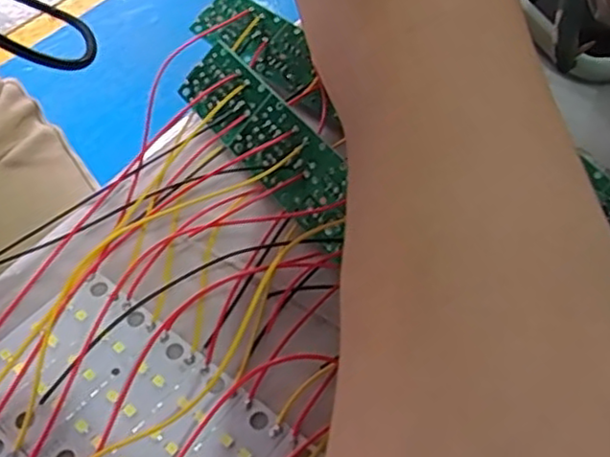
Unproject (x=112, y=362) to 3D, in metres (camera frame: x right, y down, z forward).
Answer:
(-0.053, 0.037, 0.191)

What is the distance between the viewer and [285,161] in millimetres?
218

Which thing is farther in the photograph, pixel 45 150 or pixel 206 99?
pixel 45 150

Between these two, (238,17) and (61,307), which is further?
(238,17)

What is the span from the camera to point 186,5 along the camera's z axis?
1.415 metres

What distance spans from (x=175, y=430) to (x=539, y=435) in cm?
11.6

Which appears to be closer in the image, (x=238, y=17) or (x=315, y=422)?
(x=315, y=422)

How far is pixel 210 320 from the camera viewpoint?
19.8 cm

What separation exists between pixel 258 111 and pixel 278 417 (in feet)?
0.342

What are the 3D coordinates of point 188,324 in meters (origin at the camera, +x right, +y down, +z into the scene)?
(-0.034, 0.028, 0.198)

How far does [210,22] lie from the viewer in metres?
0.267

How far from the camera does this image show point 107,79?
122.6 centimetres

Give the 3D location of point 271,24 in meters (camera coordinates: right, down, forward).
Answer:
(-0.013, -0.083, 0.260)

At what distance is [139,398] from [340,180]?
0.086 metres

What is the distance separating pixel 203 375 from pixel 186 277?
33mm

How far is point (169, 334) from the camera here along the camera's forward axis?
0.196 m

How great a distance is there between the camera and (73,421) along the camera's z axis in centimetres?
18.2

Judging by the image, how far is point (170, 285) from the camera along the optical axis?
0.206 m

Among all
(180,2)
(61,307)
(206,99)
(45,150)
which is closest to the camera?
(61,307)

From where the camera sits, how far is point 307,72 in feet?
0.810

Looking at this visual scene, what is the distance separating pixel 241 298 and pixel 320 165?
49 mm

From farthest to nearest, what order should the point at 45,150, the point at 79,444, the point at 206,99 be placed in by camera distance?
1. the point at 45,150
2. the point at 206,99
3. the point at 79,444
